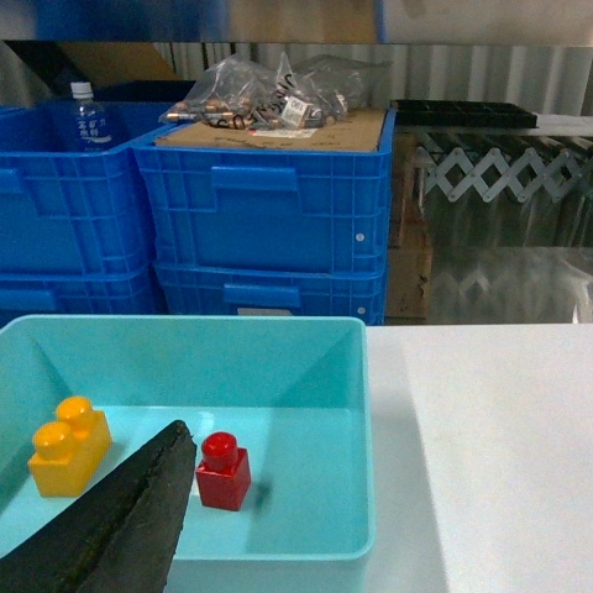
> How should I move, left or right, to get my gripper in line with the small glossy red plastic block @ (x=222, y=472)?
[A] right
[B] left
[B] left
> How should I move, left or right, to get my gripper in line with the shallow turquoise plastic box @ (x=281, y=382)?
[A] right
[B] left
[B] left
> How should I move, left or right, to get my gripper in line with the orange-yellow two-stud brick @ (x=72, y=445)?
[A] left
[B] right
[A] left
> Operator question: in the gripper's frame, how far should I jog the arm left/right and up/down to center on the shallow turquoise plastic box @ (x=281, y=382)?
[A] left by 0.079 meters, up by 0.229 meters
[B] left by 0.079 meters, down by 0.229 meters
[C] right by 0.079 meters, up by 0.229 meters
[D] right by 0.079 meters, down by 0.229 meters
[B] left by 0.079 meters, down by 0.229 meters
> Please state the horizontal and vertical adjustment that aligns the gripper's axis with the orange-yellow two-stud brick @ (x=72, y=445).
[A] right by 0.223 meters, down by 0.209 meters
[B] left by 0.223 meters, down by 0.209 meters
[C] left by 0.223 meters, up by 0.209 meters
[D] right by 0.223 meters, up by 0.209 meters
[B] left by 0.223 meters, down by 0.209 meters
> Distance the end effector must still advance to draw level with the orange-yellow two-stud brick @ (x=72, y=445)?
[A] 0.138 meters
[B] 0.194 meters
[B] 0.194 meters
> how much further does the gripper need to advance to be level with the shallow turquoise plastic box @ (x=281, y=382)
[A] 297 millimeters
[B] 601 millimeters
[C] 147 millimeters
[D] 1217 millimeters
[A] 297 millimeters
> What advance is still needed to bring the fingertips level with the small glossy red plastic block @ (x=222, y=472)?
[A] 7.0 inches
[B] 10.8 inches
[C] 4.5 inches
[A] 7.0 inches
